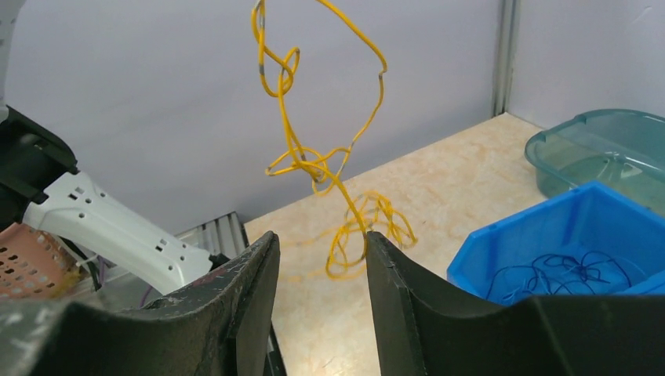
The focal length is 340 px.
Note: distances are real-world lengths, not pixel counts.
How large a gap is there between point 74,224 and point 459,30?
0.783 metres

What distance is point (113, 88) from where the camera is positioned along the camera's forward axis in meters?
0.563

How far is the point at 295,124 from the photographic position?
71.6 cm

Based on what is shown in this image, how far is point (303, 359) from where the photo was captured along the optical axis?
478mm

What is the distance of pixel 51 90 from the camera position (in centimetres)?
53.4

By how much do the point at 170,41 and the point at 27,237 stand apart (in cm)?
43.7

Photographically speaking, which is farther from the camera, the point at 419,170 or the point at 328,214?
the point at 419,170

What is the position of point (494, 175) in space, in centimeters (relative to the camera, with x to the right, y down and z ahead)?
(32.9, -3.1, 68.8)

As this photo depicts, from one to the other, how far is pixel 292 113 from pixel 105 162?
14.30 inches

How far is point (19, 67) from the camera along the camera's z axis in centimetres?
50.6

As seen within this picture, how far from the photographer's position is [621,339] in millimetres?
31

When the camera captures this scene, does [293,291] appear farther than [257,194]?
No

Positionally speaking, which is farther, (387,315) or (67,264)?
(67,264)

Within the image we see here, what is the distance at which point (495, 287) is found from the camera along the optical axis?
0.493m

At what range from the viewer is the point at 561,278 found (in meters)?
0.482

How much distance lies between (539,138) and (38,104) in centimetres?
85.9

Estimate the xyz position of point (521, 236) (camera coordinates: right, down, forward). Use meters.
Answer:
(0.264, 0.065, 0.471)

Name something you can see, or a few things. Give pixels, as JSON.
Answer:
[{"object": "yellow cables", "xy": [292, 142]}]
